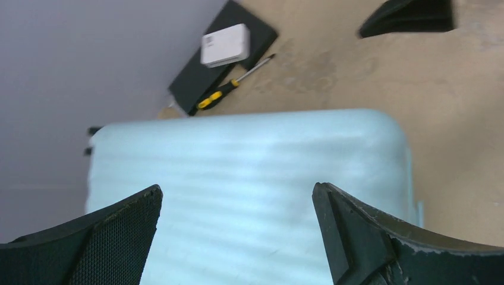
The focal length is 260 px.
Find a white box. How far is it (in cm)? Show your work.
Position in the image: (224, 44)
Endpoints: (201, 52), (249, 39)
Size in pixels = sqrt((249 - 201)**2 + (52 - 39)**2) = 50 px
Physical size ~ 11.1 cm
Distance from the camera = focal length * physical size / size in pixels = 260 * 11.1 / 50 = 57.7 cm
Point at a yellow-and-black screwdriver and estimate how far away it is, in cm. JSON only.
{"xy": [210, 101], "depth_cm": 55.5}
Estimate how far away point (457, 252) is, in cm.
4.9
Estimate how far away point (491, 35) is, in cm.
36.5
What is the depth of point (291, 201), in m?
0.217
